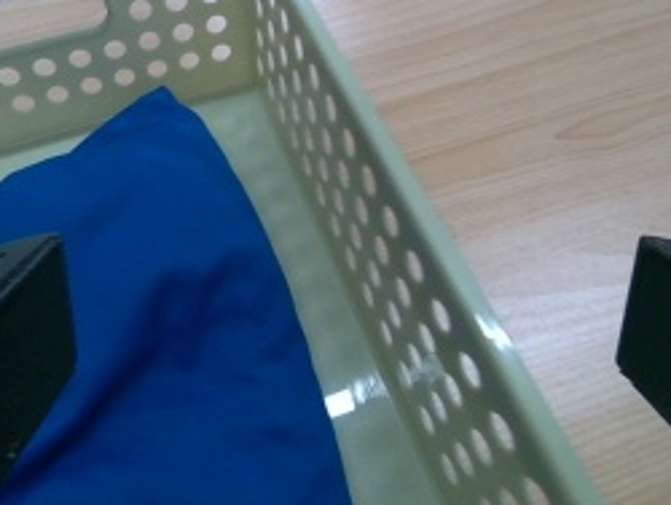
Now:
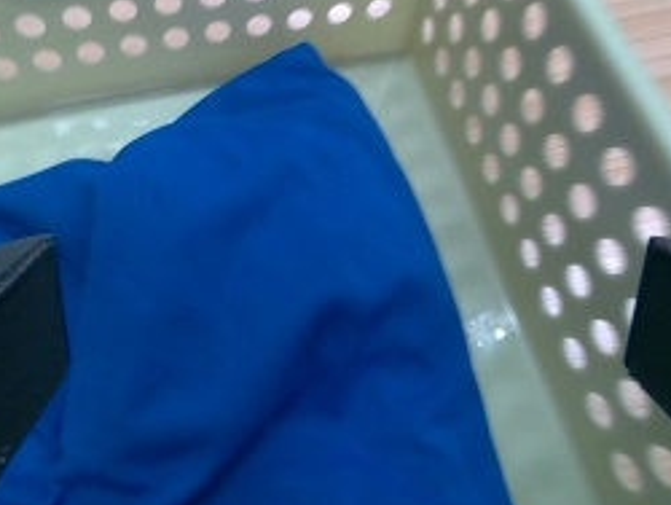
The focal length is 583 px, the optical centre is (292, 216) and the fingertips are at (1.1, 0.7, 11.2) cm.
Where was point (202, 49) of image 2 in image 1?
[82, 101]
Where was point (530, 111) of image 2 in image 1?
[331, 113]
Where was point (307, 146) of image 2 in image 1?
[156, 163]
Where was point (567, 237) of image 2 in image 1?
[369, 214]
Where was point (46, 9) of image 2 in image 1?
out of view
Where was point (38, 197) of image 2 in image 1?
out of view
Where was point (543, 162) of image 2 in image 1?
[345, 154]
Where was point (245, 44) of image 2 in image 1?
[117, 93]
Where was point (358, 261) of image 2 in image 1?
[193, 245]
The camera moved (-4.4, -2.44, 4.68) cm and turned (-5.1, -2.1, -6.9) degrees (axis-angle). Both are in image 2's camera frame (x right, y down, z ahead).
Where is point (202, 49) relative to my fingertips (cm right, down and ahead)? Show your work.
Same point in image 1: (82, 101)
Lens distortion: small
Without the rotation = (82, 101) rotated by (5.1, 2.1, 6.9) degrees = (120, 24)
Parallax in x = 120 − 202 = -82 px
Pixels from centre = 120 − 292 = -172 px
Depth = (focal length × move right − pixels from centre × move ahead) / parallax = (583 × (-4.4) − (-172) × 4.68) / (-82) = (-2565.2 − (-804.96)) / (-82) = -1760.24 / (-82) = 21.5 cm
Right of the camera = (x − centre x) × depth / focal length = (202 − 292) × 21.5 / 583 = -3.3 cm
Down from the camera = (y − centre y) × depth / focal length = (49 − 216) × 21.5 / 583 = -6.2 cm
Offset = (right, down, depth) − fingertips = (-3.3, -6.2, 21.5) − (1.1, 0.7, 11.2) = (-4.4, -6.9, 10.3) cm
Between the fingers? no
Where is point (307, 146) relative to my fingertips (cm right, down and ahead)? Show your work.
Same point in image 1: (156, 163)
Lens distortion: small
Without the rotation = (156, 163) rotated by (5.1, 2.1, 6.9) degrees = (187, 96)
Parallax in x = 187 − 307 = -120 px
Pixels from centre = 187 − 292 = -105 px
Depth = (focal length × move right − pixels from centre × move ahead) / parallax = (583 × (-4.4) − (-105) × 4.68) / (-120) = (-2565.2 − (-491.4)) / (-120) = -2073.8 / (-120) = 17.3 cm
Right of the camera = (x − centre x) × depth / focal length = (307 − 292) × 17.3 / 583 = 0.4 cm
Down from the camera = (y − centre y) × depth / focal length = (146 − 216) × 17.3 / 583 = -2.1 cm
Offset = (right, down, depth) − fingertips = (0.4, -2.1, 17.3) − (1.1, 0.7, 11.2) = (-0.7, -2.8, 6.1) cm
Between the fingers? no
